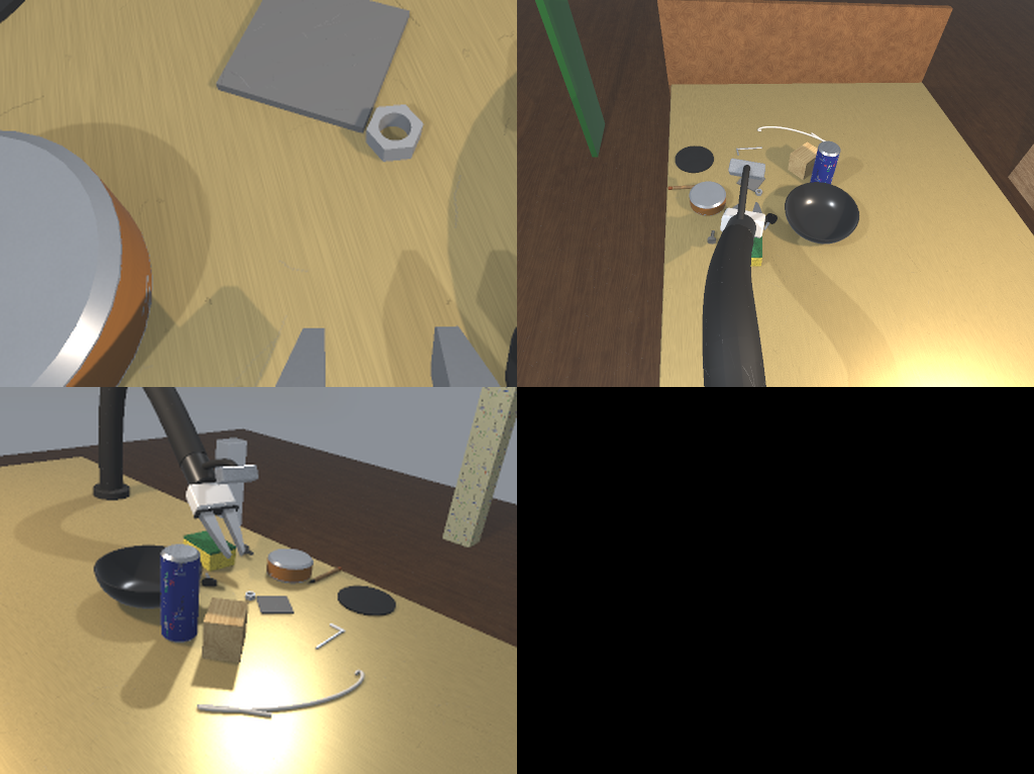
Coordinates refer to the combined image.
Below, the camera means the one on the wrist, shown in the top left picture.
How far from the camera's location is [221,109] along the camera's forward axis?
0.670 ft

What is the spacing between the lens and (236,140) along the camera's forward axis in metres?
0.20

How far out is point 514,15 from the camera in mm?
205

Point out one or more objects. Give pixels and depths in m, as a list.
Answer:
- nut (400, 121): 0.188 m
- tile (315, 53): 0.205 m

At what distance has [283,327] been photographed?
17.0cm

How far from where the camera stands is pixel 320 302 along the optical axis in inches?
6.75

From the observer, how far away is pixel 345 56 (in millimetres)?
203

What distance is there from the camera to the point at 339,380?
162 mm

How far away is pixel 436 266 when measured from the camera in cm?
17.1
